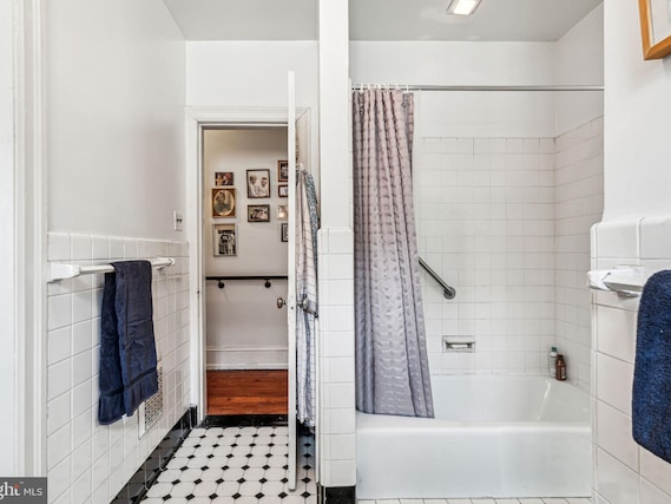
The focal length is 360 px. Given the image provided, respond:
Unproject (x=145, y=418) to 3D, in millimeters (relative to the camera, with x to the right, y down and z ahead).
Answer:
(-905, 795, 1738)

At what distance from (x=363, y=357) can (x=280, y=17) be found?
6.59 ft

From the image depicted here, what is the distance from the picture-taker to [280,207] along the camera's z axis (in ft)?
11.8

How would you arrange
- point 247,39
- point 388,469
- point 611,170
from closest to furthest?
point 611,170, point 388,469, point 247,39

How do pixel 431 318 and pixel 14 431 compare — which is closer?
pixel 14 431

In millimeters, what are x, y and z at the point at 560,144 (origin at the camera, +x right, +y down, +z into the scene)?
(1429, -680, 2244)

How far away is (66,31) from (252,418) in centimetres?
225

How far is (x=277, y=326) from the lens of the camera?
3.58 m

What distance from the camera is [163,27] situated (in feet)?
6.62

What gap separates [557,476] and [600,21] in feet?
7.69

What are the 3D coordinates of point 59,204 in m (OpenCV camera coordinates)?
(-0.91, -0.16, 1.21)

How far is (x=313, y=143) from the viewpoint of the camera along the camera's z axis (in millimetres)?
2324

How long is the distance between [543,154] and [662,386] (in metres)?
2.18

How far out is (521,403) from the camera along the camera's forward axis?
2.22m

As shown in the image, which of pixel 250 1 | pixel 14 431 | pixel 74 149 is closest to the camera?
pixel 14 431

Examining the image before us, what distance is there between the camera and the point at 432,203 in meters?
2.33

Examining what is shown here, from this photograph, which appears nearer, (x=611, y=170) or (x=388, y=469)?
(x=611, y=170)

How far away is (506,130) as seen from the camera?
7.61 feet

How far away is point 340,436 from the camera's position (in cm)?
156

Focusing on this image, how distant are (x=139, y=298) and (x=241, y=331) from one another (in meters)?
2.22

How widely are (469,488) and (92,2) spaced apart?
2.56 meters

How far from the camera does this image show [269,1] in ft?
6.55

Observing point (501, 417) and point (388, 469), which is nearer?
point (388, 469)
